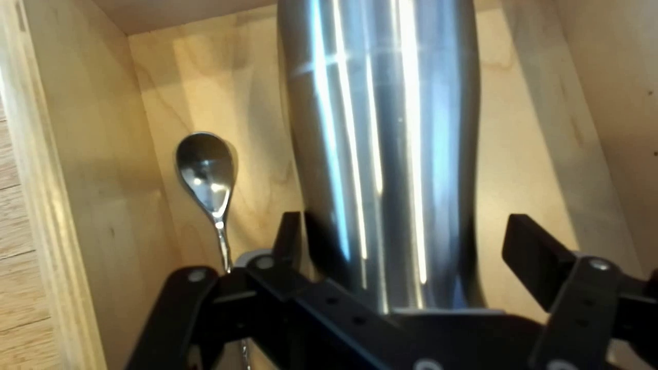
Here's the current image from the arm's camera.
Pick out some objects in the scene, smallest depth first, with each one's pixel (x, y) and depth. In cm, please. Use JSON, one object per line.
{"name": "stainless steel tumbler", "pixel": [381, 98], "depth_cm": 13.1}
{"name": "metal spoon", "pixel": [205, 164], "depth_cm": 18.5}

